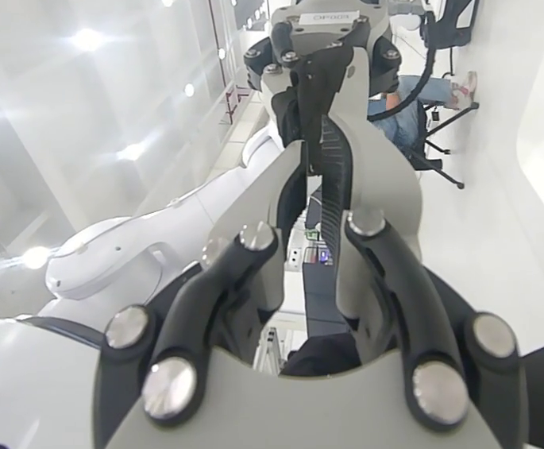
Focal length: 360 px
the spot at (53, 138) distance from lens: 4.01 meters
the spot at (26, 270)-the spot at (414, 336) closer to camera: The spot at (414, 336)
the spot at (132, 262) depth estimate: 0.51 meters
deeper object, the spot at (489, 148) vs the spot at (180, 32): The spot at (180, 32)
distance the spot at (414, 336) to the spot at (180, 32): 6.45 meters
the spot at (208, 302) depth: 0.08 meters
